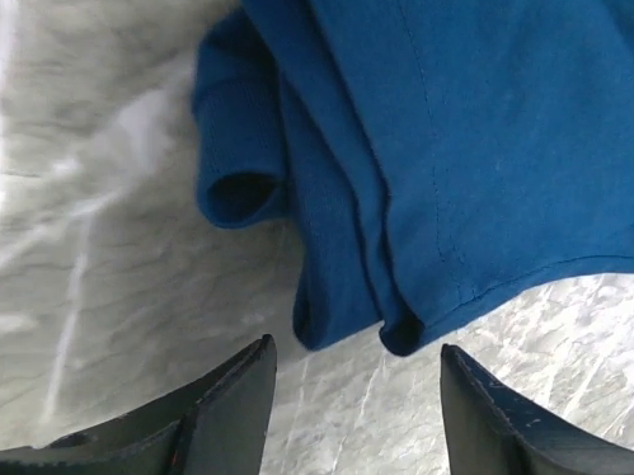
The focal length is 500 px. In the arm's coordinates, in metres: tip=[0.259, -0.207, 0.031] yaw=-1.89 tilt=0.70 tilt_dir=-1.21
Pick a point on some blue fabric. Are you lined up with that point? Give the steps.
Blue fabric: pixel (468, 145)
Where the gripper would land, going straight down: (323, 322)
Offset right in the image: about 0.029 m
Offset up in the image: about 0.059 m
Image right, in the arm's axes = (cos(yaw), sin(yaw)) = (cos(-1.89), sin(-1.89)) = (-0.314, -0.949)
Image up, in the arm's axes = (-sin(yaw), cos(yaw)) = (0.949, -0.314)
Move = offset right * image right + offset up * image up = 0.029 * (-0.314, -0.949) + 0.059 * (0.949, -0.314) = (0.047, -0.046) m
Target = tip + move = (0.259, -0.207) + (0.047, -0.046) = (0.306, -0.253) m
Length of the move = sqrt(0.047^2 + (-0.046)^2) = 0.066 m
Lined up (within 0.02 m)? 0.066 >= 0.02, so no
